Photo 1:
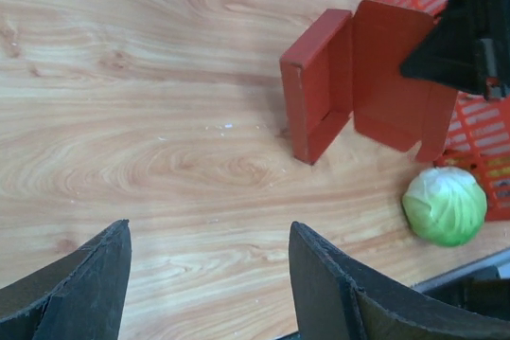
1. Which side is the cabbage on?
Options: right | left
right
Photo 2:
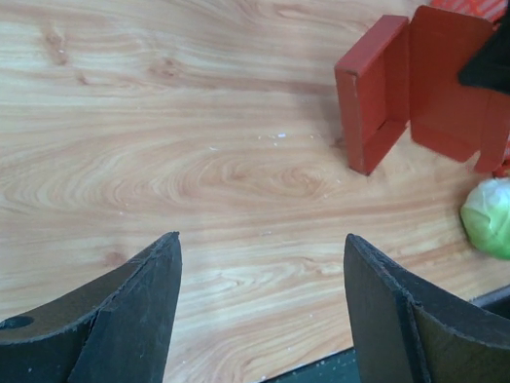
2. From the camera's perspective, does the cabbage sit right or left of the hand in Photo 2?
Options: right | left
right
